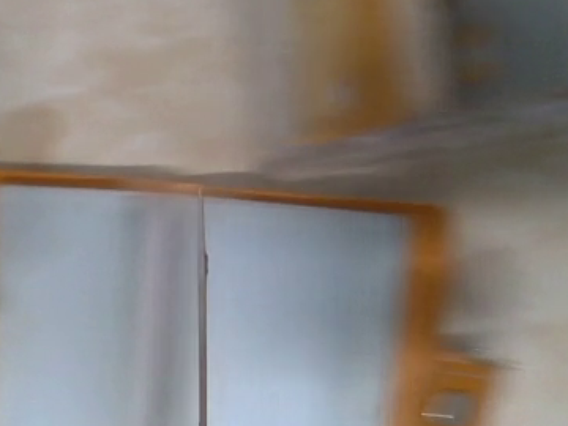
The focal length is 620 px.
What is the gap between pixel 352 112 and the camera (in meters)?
0.151

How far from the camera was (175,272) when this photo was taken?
0.195 m

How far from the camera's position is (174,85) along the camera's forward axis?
0.193m

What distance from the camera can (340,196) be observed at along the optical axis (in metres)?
0.186

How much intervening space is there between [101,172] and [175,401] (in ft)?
0.257

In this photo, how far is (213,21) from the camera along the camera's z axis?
7.50 inches

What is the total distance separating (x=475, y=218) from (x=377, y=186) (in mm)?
28

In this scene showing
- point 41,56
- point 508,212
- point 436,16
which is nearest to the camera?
point 436,16

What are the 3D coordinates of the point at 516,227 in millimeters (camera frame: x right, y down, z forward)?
(63, 4, 179)

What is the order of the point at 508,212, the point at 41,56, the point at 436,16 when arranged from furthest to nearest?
1. the point at 41,56
2. the point at 508,212
3. the point at 436,16

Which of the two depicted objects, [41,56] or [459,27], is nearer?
[459,27]

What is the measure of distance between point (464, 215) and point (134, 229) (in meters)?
0.099

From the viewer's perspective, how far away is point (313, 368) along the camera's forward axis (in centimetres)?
18.9

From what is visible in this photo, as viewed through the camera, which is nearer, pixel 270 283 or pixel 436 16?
pixel 436 16

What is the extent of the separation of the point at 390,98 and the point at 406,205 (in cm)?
5.4

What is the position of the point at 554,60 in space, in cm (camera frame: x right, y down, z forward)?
(5.0, -2.8, 12.4)

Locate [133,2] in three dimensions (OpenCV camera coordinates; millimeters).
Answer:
(-48, -67, 195)

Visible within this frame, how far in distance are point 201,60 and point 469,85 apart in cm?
8.6

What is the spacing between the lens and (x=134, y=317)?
19.7 cm

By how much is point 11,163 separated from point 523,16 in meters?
0.159

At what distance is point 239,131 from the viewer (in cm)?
19.1

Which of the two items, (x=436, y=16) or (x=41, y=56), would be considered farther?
(x=41, y=56)

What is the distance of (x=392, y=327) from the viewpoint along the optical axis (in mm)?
185
